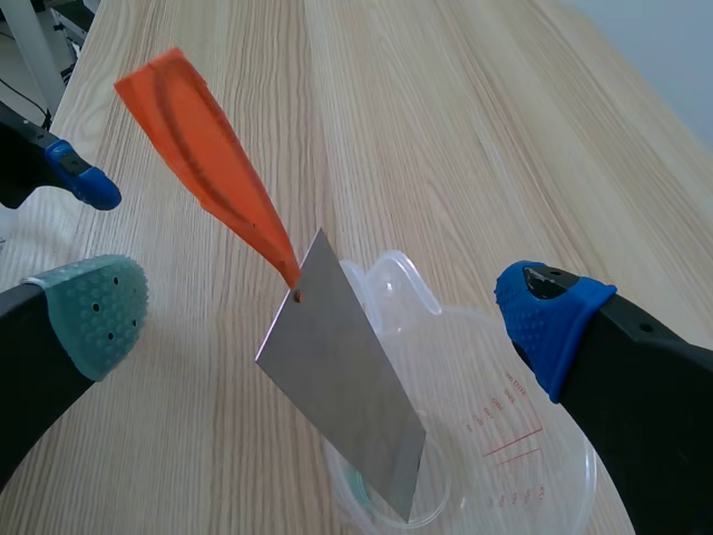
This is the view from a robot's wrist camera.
### Between the plate at x=347, y=390 and the cup at x=501, y=447, what's closest to the camera?
plate

### how long is the orange ribbon at x=213, y=167
In inches, please. Just the number.
2.3

### Using depth, how far is the orange ribbon at x=213, y=167 from the plate at x=347, y=390? In inches, please. Just the number.
3.4

